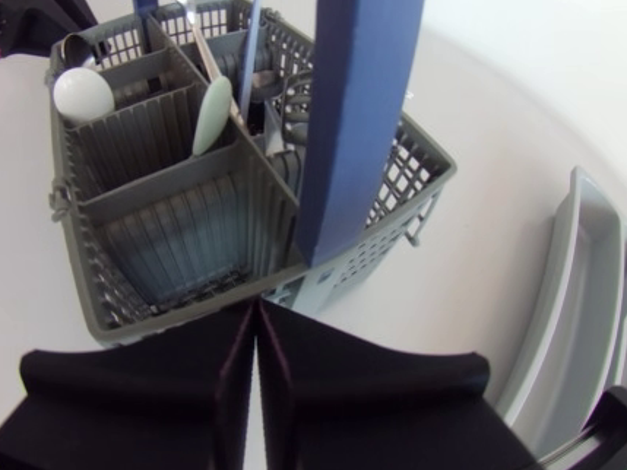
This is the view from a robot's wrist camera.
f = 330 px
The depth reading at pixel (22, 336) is 0.16 m.
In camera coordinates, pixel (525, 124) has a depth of 0.41 m.
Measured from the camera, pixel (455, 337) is 0.22 m away.
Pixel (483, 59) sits 0.49 m from the camera.
